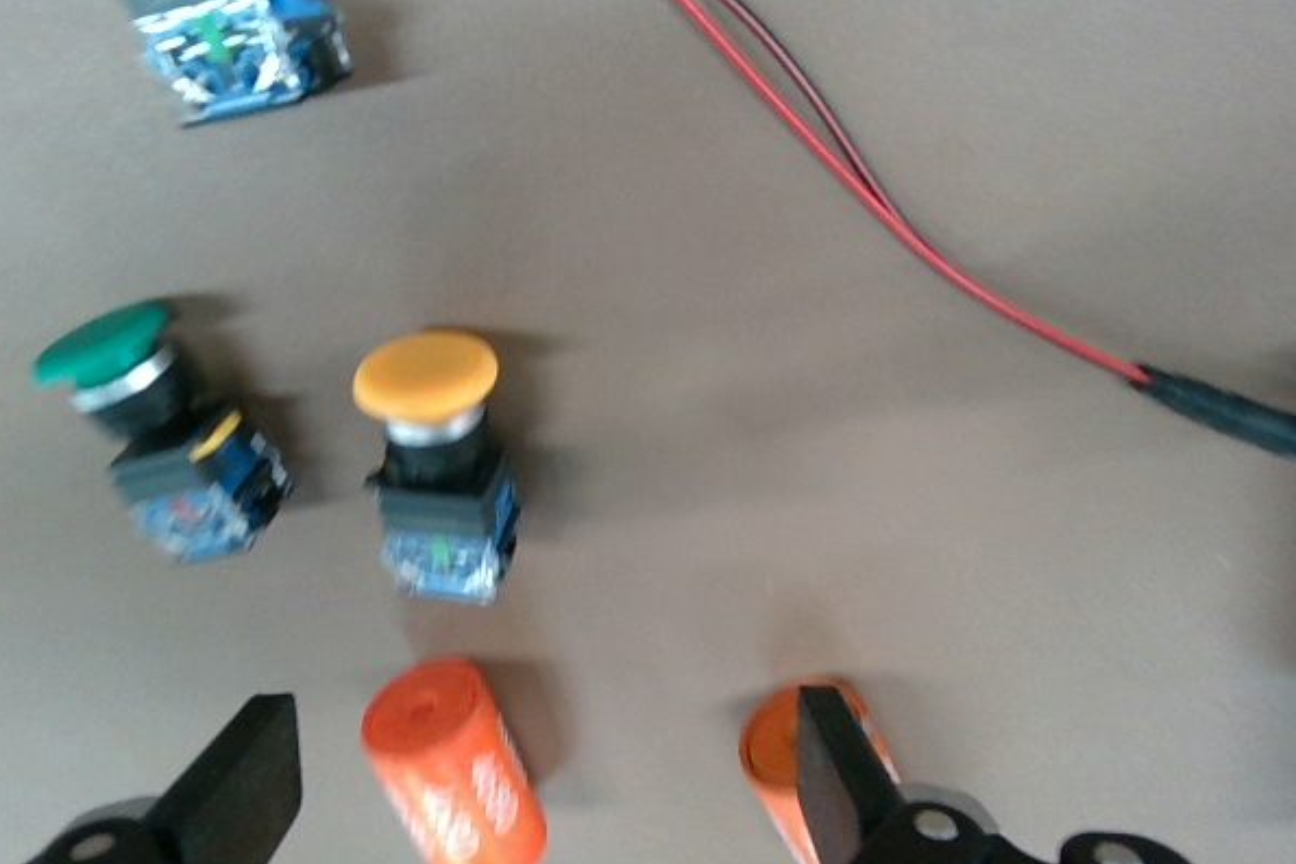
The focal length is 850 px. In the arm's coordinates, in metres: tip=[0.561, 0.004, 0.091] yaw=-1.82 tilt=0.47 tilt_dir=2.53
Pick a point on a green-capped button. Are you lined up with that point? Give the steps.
Green-capped button: pixel (155, 434)
Where the gripper would land: (631, 428)
Offset right in the picture ≈ -0.142 m
Offset up in the picture ≈ 0.000 m
Picture right, in the arm's axes = (cos(yaw), sin(yaw)) = (cos(-1.82), sin(-1.82)) = (-0.247, -0.969)
Picture up, in the arm's axes = (-sin(yaw), cos(yaw)) = (0.969, -0.247)
Move = offset right * picture right + offset up * picture up = -0.142 * (-0.247, -0.969) + 0.000 * (0.969, -0.247) = (0.035, 0.138) m
Goal = tip + move = (0.561, 0.004) + (0.035, 0.138) = (0.596, 0.142) m
Distance to move = sqrt(0.035^2 + 0.138^2) = 0.142 m
Lined up (within 0.02 m)? 0.142 >= 0.02, so no
